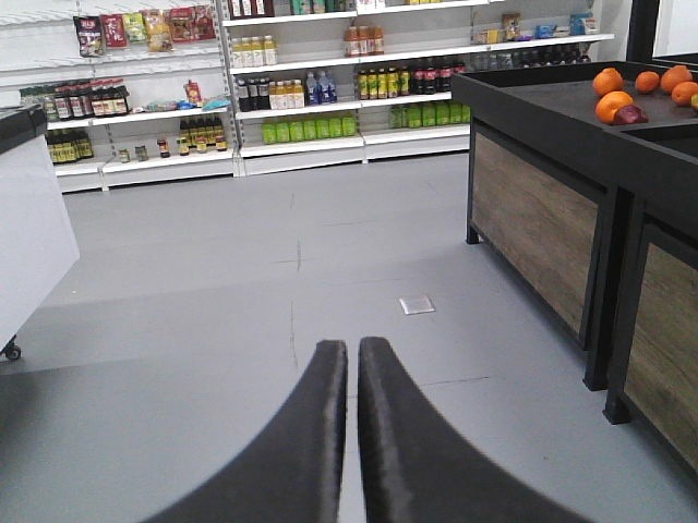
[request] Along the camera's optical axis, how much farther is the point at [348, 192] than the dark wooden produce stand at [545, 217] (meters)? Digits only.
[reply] 1.73
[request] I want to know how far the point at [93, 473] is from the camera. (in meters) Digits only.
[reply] 1.40
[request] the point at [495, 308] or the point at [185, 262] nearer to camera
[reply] point at [495, 308]
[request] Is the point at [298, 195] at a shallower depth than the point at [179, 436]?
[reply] No.
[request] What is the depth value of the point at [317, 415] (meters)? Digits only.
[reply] 0.08
